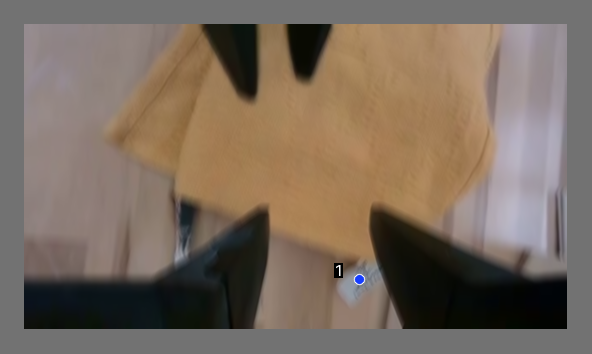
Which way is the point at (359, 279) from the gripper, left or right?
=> right
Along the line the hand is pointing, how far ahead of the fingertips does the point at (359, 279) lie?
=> 100 mm
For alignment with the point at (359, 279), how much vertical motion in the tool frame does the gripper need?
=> down 115 mm
